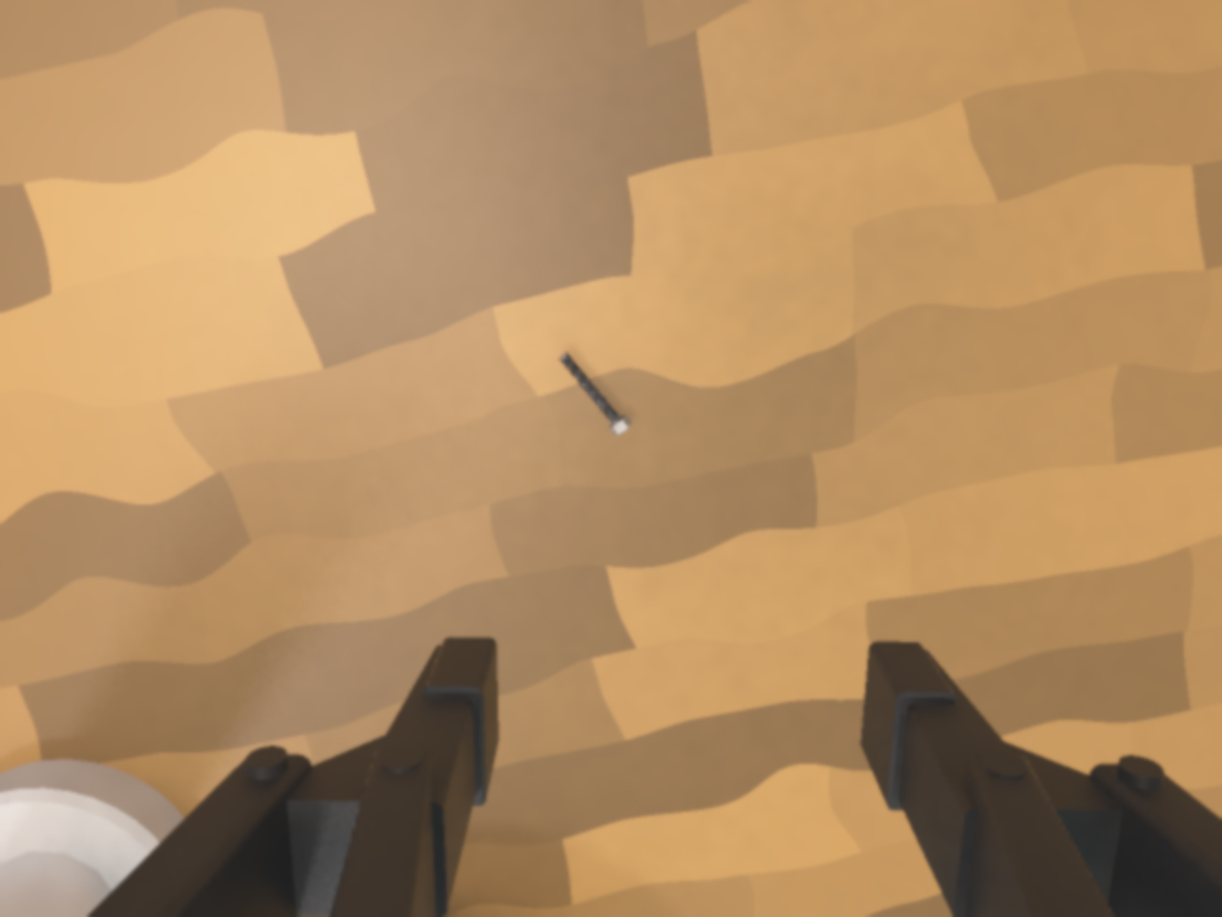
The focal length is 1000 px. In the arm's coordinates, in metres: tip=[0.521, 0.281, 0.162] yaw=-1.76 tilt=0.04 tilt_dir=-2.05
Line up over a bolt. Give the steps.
Bolt: at (596, 396)
Spot straight below the gripper: (627, 413)
Error right in the image ~ -0.010 m
Error up in the image ~ 0.006 m
Image right, in the arm's axes = (cos(yaw), sin(yaw)) = (cos(-1.76), sin(-1.76)) = (-0.188, -0.982)
Image up, in the arm's axes = (-sin(yaw), cos(yaw)) = (0.982, -0.188)
Move = error right * image right + error up * image up = -0.010 * (-0.188, -0.982) + 0.006 * (0.982, -0.188) = (0.008, 0.009) m
New position = tip + move = (0.521, 0.281) + (0.008, 0.009) = (0.529, 0.290) m
Length of the move = sqrt(0.008**2 + 0.009**2) = 0.012 m
Lined up before the move (within 0.02 m)? 0.012 < 0.02, so yes
